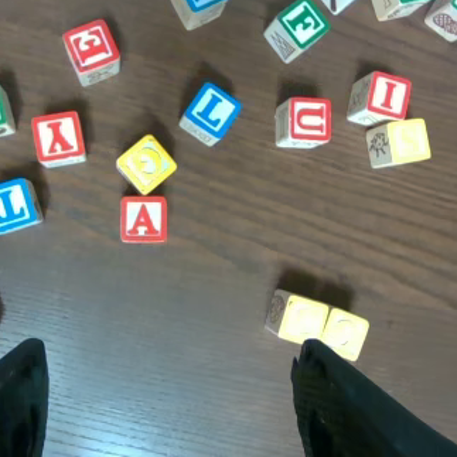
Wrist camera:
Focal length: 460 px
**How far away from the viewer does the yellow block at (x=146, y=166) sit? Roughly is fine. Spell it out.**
Thirty-one centimetres.

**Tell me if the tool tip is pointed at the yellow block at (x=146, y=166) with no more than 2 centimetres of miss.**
Nope.

